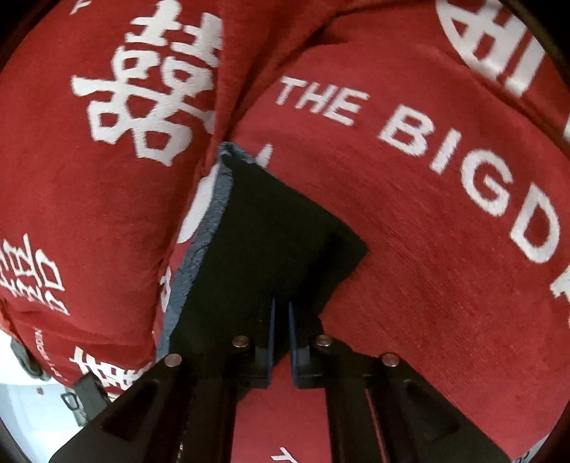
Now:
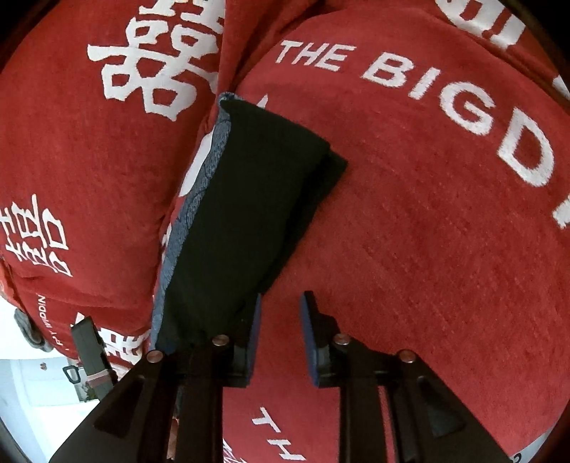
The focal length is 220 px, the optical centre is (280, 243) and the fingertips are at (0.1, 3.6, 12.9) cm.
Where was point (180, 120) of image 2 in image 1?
[175, 165]
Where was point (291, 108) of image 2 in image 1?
[300, 166]
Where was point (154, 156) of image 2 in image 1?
[149, 204]
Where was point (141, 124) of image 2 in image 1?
[134, 170]
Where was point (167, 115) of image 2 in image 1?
[161, 160]
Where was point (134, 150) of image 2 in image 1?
[127, 198]
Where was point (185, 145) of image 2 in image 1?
[182, 191]
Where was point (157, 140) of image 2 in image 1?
[152, 187]
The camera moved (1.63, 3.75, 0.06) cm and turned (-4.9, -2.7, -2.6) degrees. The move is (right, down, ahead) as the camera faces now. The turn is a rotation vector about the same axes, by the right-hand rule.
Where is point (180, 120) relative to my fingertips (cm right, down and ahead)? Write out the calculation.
In image 1: (175, 165)
Lens distortion: too large to triangulate
Depth ~ 22.4 cm
Right of the camera ~ -12.5 cm
Down from the camera ~ -15.5 cm
Offset = (right, down, depth) - fingertips = (-12.5, -15.5, 22.4) - (0.1, 3.6, 12.9) = (-12.6, -19.1, 9.5) cm
Between the fingers? no
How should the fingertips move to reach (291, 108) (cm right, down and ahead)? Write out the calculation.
In image 1: (300, 166)
Lens distortion: too large to triangulate
Depth ~ 15.0 cm
Right of the camera ~ 0.9 cm
Down from the camera ~ -10.7 cm
Offset = (right, down, depth) - fingertips = (0.9, -10.7, 15.0) - (0.1, 3.6, 12.9) = (0.8, -14.3, 2.1) cm
Between the fingers? no
